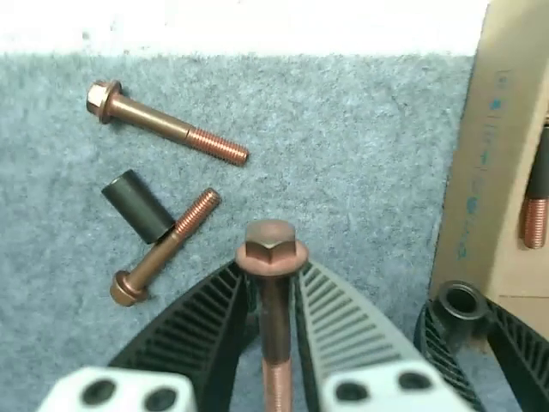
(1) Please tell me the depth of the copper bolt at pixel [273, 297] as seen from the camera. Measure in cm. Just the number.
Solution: 11.3
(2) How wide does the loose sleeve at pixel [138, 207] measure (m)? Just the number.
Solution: 0.017
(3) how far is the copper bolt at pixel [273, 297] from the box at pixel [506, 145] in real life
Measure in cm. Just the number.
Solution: 11.4
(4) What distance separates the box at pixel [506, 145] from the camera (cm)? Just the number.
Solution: 15.5
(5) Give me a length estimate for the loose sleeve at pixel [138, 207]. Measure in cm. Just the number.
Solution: 3.4
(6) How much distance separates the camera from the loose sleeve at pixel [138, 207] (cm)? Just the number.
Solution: 18.4
